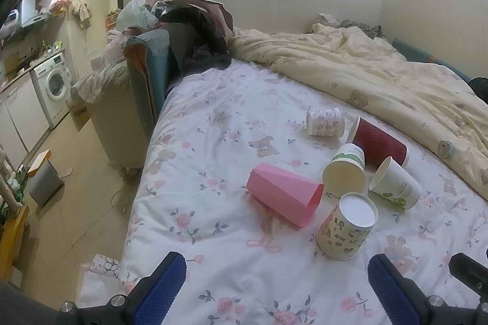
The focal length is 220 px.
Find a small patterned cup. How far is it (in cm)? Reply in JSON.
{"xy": [326, 121], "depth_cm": 41.9}
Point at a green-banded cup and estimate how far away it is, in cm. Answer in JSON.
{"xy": [347, 172], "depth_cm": 30.6}
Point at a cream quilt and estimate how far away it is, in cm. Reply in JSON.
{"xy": [415, 84], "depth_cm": 65.8}
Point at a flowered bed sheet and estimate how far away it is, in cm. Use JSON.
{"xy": [240, 283], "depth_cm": 22.7}
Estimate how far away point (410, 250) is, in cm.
27.4
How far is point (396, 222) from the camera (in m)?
0.311
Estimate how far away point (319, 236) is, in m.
0.278
